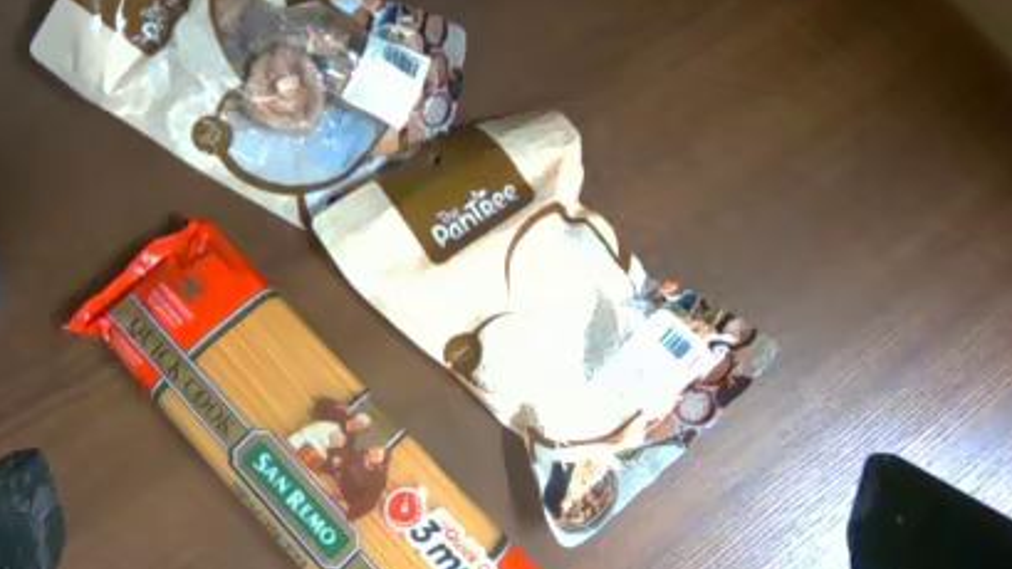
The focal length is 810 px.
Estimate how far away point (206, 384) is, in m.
0.414
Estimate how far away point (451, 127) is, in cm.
48.9
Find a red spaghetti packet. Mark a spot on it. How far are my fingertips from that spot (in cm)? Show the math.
Where the fingertips would meet: at (456, 494), depth: about 9.5 cm
Red spaghetti packet: at (407, 557), depth: about 39.5 cm
Ahead = object depth - fingertip depth = 39.5 - 9.5 = 30.0 cm
Right of the fingertips: about -2.5 cm
Down from the fingertips: about 14.2 cm
Straight-line distance = sqrt(ahead^2 + right^2 + down^2) = sqrt(30.0^2 + (-2.5)^2 + 14.2^2) = 33.3 cm
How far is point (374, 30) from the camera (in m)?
0.478
